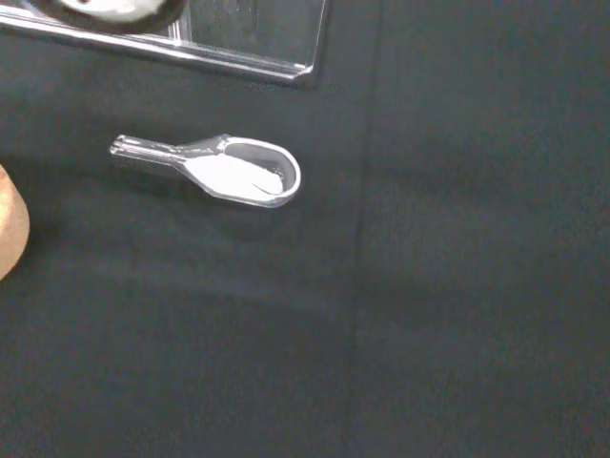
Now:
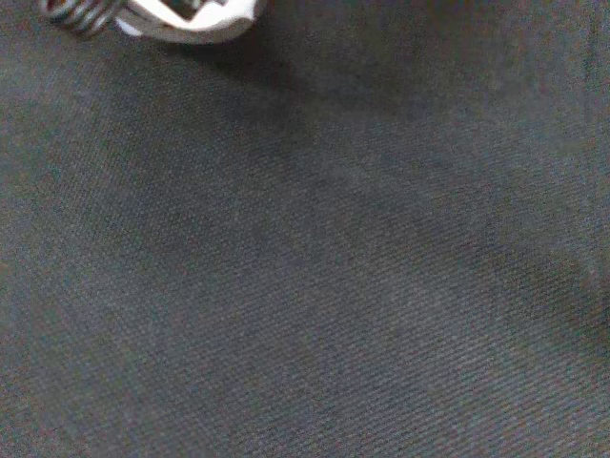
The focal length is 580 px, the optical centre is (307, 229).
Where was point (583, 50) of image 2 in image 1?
[357, 230]
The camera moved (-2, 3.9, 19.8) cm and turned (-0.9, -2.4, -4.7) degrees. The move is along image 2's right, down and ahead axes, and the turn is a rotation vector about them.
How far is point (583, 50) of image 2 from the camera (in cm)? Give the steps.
Same point in image 1: (357, 230)
Lens distortion: small
With the camera's turn undone = (357, 230) rotated by (0.9, 2.4, 4.7) degrees = (382, 226)
Disparity in x = 382 − 583 = -201 px
Pixels from centre = 382 − 307 = 75 px
Depth = (focal length × move right − pixels from centre × move ahead) ÷ disparity = (580 × (-2) − 75 × 19.8) ÷ (-201) = (-1160 − 1485) ÷ (-201) = -2645 ÷ (-201) = 13.2 cm
